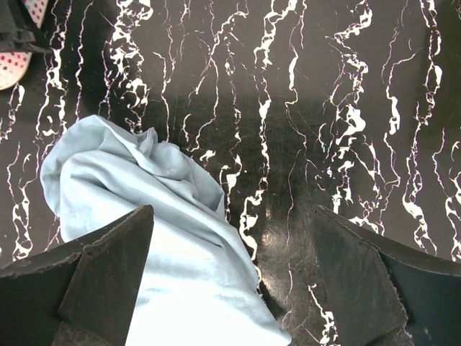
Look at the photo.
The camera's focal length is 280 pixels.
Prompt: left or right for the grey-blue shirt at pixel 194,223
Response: left

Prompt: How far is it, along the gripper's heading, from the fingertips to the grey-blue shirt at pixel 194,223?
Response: 0.086m

